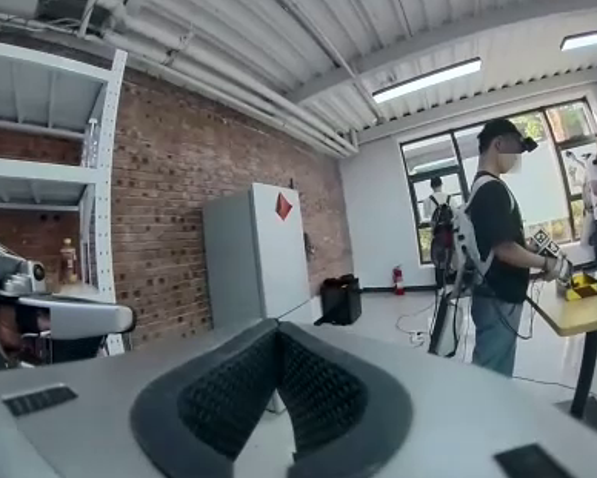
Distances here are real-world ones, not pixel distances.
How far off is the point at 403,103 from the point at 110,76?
358.7 centimetres

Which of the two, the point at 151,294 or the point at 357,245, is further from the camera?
the point at 357,245

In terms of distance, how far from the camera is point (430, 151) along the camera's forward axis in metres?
3.509

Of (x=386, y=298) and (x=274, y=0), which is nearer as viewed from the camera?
(x=274, y=0)

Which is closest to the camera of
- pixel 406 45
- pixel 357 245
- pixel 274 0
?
pixel 274 0

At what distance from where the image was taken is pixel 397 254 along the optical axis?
3761 millimetres

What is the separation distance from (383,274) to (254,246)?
10.208ft

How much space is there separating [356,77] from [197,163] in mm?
1735

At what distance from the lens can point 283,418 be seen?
51.62 inches

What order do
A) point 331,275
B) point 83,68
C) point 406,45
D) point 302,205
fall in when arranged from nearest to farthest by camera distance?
point 83,68, point 406,45, point 302,205, point 331,275

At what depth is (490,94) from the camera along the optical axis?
258.4 cm

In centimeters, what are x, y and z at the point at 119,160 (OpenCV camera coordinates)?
(-110.8, -45.8, 115.6)

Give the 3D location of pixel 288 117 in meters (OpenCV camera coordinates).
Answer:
(-0.101, -1.329, 2.335)

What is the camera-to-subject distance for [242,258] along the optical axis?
140.0 centimetres

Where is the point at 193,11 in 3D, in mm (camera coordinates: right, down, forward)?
(-752, -1624, 1109)

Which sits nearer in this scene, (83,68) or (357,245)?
(83,68)

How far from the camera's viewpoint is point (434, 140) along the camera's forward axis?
3.448 meters

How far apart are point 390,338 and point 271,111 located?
258.7 cm

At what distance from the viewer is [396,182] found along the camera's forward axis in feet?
12.117

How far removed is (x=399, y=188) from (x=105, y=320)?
4.070 m

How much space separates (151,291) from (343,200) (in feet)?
11.207

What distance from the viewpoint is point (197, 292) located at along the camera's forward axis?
1606 mm

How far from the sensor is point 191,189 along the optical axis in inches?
63.29
